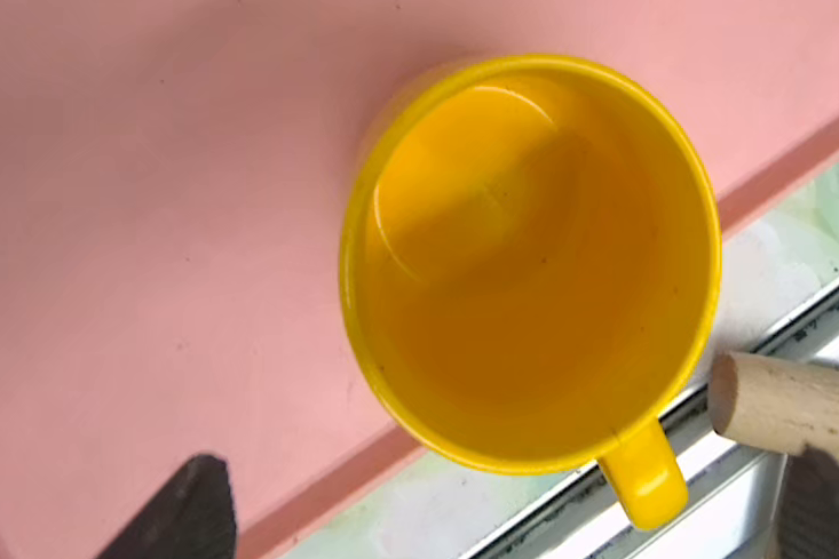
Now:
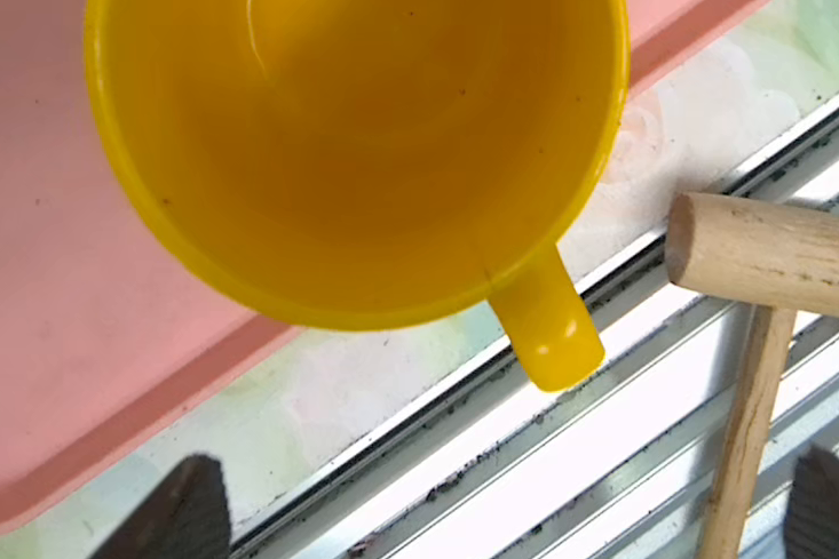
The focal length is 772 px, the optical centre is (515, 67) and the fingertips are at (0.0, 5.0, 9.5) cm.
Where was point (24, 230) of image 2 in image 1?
[166, 372]
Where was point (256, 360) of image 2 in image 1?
[357, 498]
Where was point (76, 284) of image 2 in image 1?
[203, 421]
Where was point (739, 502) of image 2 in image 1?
out of view
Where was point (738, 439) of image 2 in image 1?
out of view
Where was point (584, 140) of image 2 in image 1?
[684, 325]
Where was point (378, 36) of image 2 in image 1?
[479, 215]
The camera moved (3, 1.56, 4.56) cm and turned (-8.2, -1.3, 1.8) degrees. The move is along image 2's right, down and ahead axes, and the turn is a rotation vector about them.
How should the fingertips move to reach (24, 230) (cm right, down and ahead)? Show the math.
In image 1: (166, 372)
Lens distortion: small
Without the rotation = (166, 372) rotated by (8.2, 1.3, -1.8) degrees = (209, 258)
Shift in x = 209 - 24 = 185 px
Pixels from centre = 209 - 515 = -306 px
Depth = (focal length × move right - pixels from centre × move ahead) / shift = (772 × 3 - (-306) × 4.56) / 185 = (2316 - (-1395.36)) / 185 = 3711.36 / 185 = 20.1 cm
Right of the camera ≈ -12.8 cm
Down from the camera ≈ 4.0 cm
Offset = (right, down, depth) - fingertips = (-12.8, 4.0, 20.1) - (0.0, 5.0, 9.5) = (-12.8, -1.0, 10.6) cm
Between the fingers? no
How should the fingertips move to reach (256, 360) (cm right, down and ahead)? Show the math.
In image 1: (357, 498)
Lens distortion: small
Without the rotation = (357, 498) rotated by (8.2, 1.3, -1.8) degrees = (396, 366)
Shift in x = 396 - 256 = 140 px
Pixels from centre = 396 - 515 = -119 px
Depth = (focal length × move right - pixels from centre × move ahead) / shift = (772 × 3 - (-119) × 4.56) / 140 = (2316 - (-542.64)) / 140 = 2858.64 / 140 = 20.4 cm
Right of the camera ≈ -6.8 cm
Down from the camera ≈ 7.3 cm
Offset = (right, down, depth) - fingertips = (-6.8, 7.3, 20.4) - (0.0, 5.0, 9.5) = (-6.8, 2.3, 10.9) cm
Between the fingers? no
